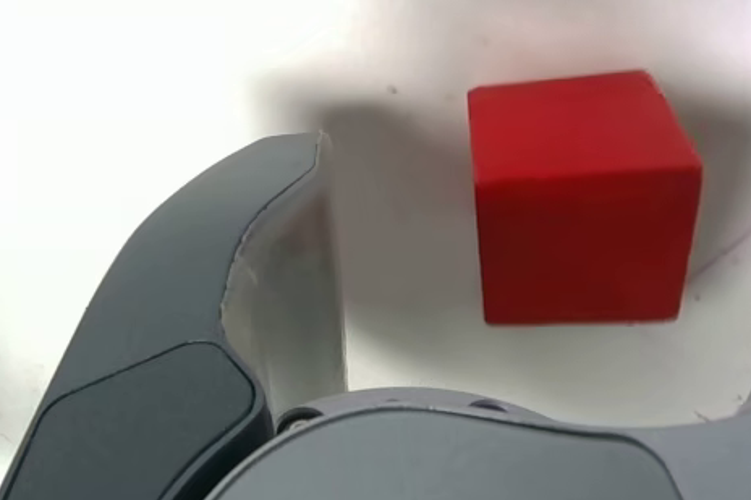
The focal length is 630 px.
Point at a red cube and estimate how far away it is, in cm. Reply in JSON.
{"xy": [585, 164], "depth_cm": 11.7}
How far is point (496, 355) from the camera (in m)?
0.203
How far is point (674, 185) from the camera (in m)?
0.112
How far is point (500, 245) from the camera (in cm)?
12.4
